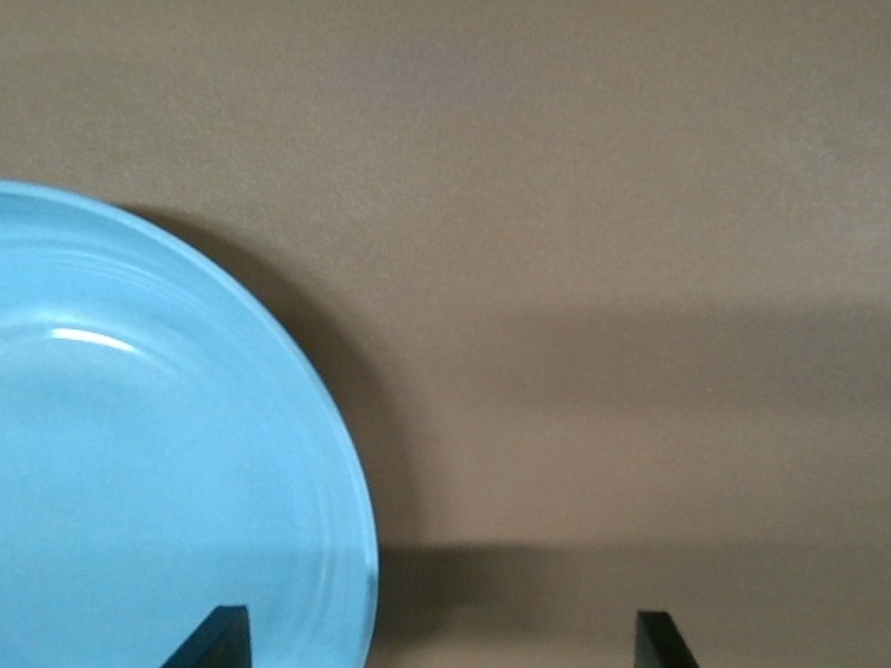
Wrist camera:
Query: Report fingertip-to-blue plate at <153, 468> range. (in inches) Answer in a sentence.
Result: The blue plate at <153, 468> sits 4.0 inches from the gripper's fingertips.
